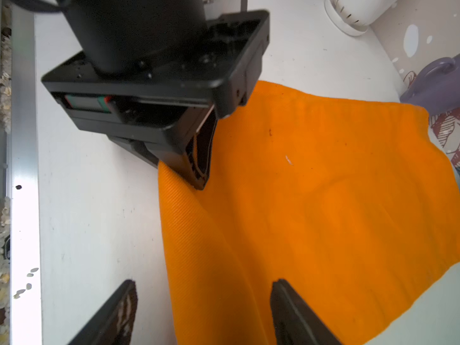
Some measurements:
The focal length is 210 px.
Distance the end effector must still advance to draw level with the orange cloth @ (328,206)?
Close to 13.9 cm.
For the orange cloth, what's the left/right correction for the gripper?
14.2 cm right or so.
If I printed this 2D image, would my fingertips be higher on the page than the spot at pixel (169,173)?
No.
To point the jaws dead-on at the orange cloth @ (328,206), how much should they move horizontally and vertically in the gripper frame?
It's 14.2 cm right and 5.8 cm down in the gripper's frame.
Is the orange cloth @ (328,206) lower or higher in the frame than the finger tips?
In the frame, the orange cloth @ (328,206) appears higher than the finger tips.
